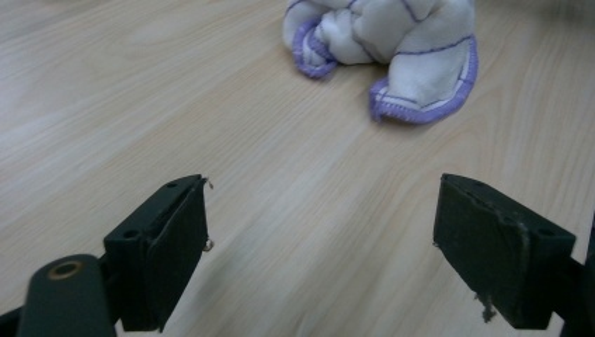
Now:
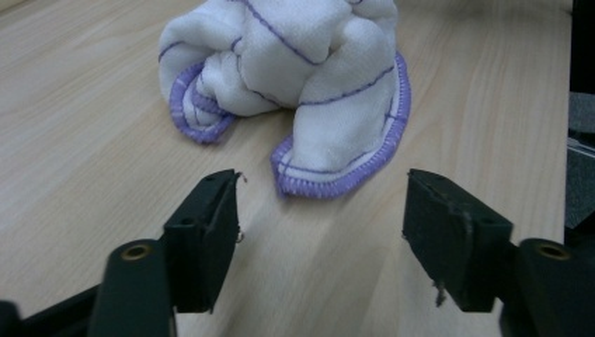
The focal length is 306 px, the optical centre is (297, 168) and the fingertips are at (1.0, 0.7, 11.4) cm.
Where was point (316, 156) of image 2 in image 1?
[408, 89]
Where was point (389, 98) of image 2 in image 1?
[461, 65]
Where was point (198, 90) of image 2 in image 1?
[316, 36]
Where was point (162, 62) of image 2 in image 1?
[289, 13]
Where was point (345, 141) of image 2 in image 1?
[430, 83]
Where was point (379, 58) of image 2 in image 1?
[464, 24]
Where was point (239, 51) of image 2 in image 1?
[357, 7]
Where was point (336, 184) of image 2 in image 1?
[419, 114]
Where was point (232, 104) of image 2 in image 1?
[341, 50]
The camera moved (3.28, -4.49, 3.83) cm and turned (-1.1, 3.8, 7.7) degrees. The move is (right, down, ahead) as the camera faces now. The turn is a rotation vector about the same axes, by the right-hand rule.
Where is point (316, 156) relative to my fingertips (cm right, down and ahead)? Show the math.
Same point in image 1: (408, 89)
Lens distortion: small
Corrected for the turn = (408, 89) rotated by (1.1, -3.8, -7.7) degrees = (374, 72)
Shift in y = 72 - 156 = -84 px
Pixels from centre = 72 - 168 = -96 px
Depth = (focal length * move down - pixels from centre * move ahead) / shift = (306 * (-4.49) - (-96) * 3.83) / (-84) = (-1373.94 - (-367.68)) / (-84) = -1006.26 / (-84) = 12.0 cm
Right of the camera = (x - centre x) * depth / focal length = (316 - 297) * 12.0 / 306 = 0.7 cm
Down from the camera = (y - centre y) * depth / focal length = (156 - 168) * 12.0 / 306 = -0.5 cm
Offset = (right, down, depth) - fingertips = (0.7, -0.5, 12.0) - (1.0, 0.7, 11.4) = (-0.3, -1.2, 0.6) cm
Would closing now pinch that exact spot? maybe
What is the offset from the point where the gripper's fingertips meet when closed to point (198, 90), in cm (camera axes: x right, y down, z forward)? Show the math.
Same point in image 1: (316, 36)
Lens distortion: small
Corrected for the turn = (316, 36) rotated by (1.1, -3.8, -7.7) degrees = (277, 29)
Shift in x = 277 - 198 = 79 px
Pixels from centre = 277 - 297 = -20 px
Depth = (focal length * move right - pixels from centre * move ahead) / shift = (306 * 3.28 - (-20) * 3.83) / 79 = (1003.68 - (-76.6)) / 79 = 1080.28 / 79 = 13.7 cm
Right of the camera = (x - centre x) * depth / focal length = (198 - 297) * 13.7 / 306 = -4.4 cm
Down from the camera = (y - centre y) * depth / focal length = (90 - 168) * 13.7 / 306 = -3.5 cm
Offset = (right, down, depth) - fingertips = (-4.4, -3.5, 13.7) - (1.0, 0.7, 11.4) = (-5.4, -4.2, 2.3) cm
Would closing now pinch that exact spot? no
